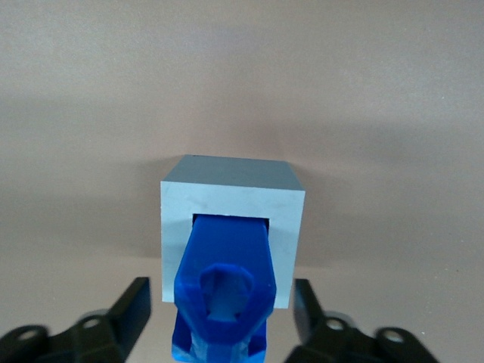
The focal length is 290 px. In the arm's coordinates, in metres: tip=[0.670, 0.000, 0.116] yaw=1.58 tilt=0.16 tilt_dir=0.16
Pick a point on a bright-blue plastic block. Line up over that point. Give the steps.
Bright-blue plastic block: pixel (224, 280)
Going straight down, the gripper lands at: (227, 282)
Offset right in the image: about 0.000 m
Offset up in the image: about 0.009 m
Image right, in the arm's axes = (cos(yaw), sin(yaw)) = (cos(1.58), sin(1.58)) = (-0.009, 1.000)
Image up, in the arm's axes = (-sin(yaw), cos(yaw)) = (-1.000, -0.009)
Move = offset right * image right + offset up * image up = 0.000 * (-0.009, 1.000) + 0.009 * (-1.000, -0.009) = (-0.009, 0.000) m
Target = tip + move = (0.670, 0.000) + (-0.009, 0.000) = (0.661, 0.000) m
Length of the move = sqrt((-0.009)^2 + 0.000^2) = 0.009 m
Lined up before moving (within 0.02 m)? 0.009 < 0.02, so yes
